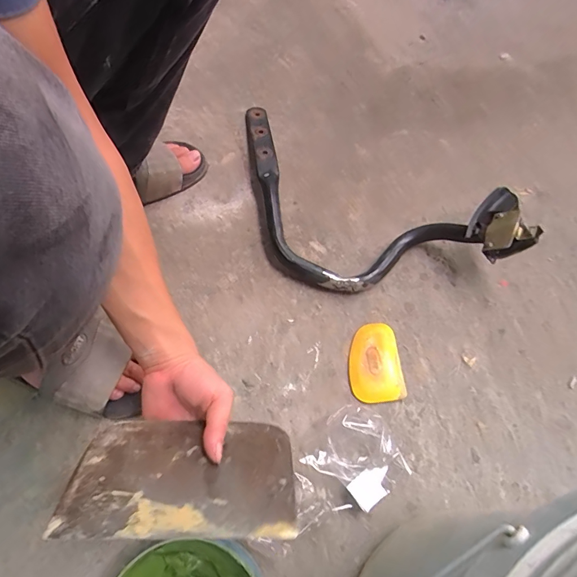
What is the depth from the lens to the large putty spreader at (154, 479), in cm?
34.6
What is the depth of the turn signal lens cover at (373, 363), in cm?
51.4
